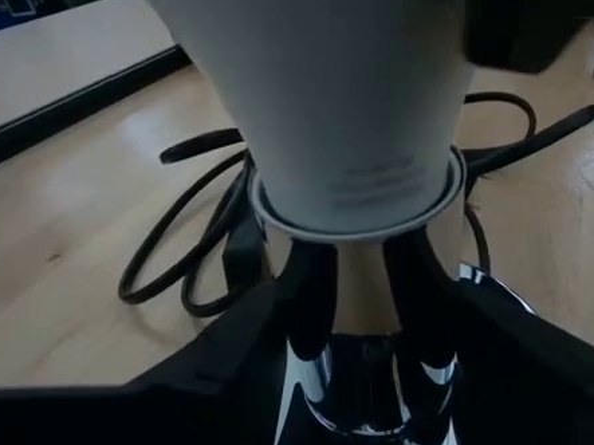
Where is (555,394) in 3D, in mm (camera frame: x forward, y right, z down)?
(59, 37, 25)

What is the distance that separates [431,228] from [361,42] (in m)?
0.034

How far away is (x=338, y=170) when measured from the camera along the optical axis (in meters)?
0.066

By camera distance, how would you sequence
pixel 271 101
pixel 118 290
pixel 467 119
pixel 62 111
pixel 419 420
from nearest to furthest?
1. pixel 271 101
2. pixel 419 420
3. pixel 118 290
4. pixel 467 119
5. pixel 62 111

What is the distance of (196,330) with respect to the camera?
160 mm

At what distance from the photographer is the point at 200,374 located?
0.061 m

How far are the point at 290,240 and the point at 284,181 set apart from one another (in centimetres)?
1.1

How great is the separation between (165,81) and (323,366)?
0.410 metres

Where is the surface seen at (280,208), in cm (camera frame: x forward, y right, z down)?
(7.9, -0.3, -0.3)

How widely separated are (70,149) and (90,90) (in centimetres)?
8.9

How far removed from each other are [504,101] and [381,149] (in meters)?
0.244

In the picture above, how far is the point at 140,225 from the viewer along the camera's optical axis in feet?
0.744

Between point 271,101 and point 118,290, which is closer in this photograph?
point 271,101

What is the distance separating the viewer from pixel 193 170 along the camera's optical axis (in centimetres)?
26.5

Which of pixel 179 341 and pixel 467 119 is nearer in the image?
pixel 179 341

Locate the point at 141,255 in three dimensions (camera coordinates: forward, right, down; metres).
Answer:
(0.200, -0.069, 0.015)

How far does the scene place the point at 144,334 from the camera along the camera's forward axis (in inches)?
6.47

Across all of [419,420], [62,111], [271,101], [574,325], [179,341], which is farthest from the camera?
[62,111]

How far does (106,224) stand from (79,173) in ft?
0.258

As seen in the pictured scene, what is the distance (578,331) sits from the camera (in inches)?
5.04

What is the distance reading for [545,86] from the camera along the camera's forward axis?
270mm

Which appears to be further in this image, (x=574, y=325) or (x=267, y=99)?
(x=574, y=325)

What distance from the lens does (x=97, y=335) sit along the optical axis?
16.8 centimetres
